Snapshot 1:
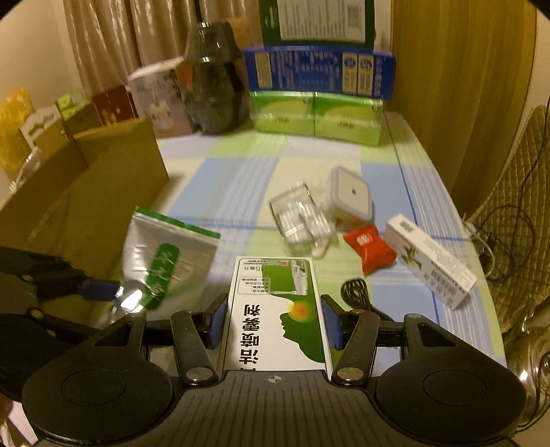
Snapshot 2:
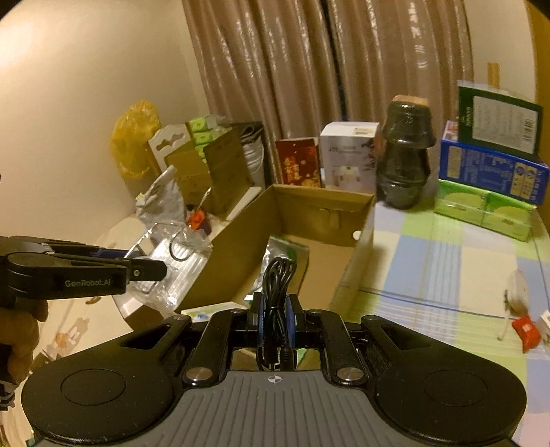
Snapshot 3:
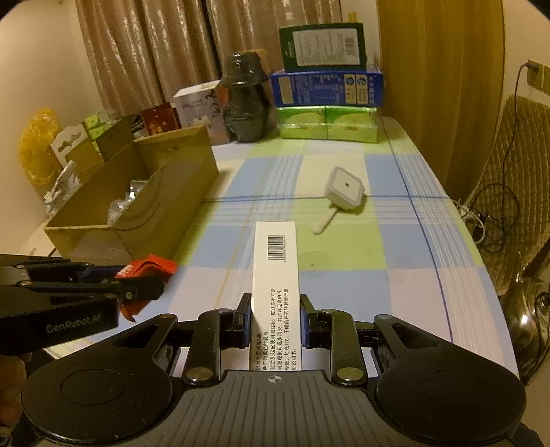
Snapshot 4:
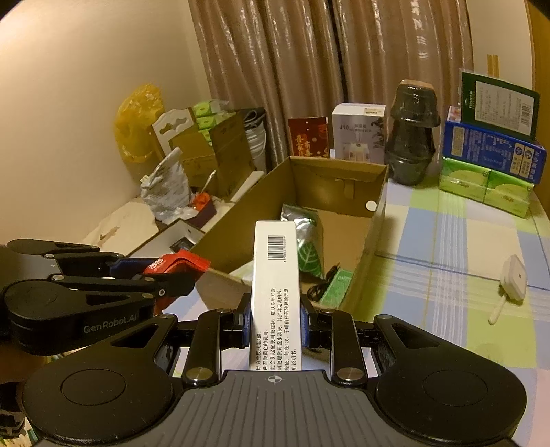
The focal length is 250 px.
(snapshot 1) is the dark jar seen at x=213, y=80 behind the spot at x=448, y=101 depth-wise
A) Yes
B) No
B)
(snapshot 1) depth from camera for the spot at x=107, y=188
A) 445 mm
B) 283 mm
B)
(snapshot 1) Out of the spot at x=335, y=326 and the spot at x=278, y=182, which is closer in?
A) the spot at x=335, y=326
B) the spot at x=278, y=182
A)
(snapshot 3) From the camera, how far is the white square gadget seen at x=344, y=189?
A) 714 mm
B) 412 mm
B)
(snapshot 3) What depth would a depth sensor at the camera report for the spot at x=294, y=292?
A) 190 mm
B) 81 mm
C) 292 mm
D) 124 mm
D)
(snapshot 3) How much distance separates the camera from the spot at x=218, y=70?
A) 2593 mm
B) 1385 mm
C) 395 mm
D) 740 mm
B)
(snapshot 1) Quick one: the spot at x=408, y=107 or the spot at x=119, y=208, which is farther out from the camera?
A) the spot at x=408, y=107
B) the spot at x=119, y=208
A)
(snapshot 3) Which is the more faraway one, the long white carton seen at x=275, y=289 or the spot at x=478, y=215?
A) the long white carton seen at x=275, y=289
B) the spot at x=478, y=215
B)
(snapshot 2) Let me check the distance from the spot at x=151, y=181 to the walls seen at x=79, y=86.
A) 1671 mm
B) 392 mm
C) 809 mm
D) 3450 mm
C)
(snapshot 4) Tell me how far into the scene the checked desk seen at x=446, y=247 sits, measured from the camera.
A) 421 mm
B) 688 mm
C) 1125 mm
A)
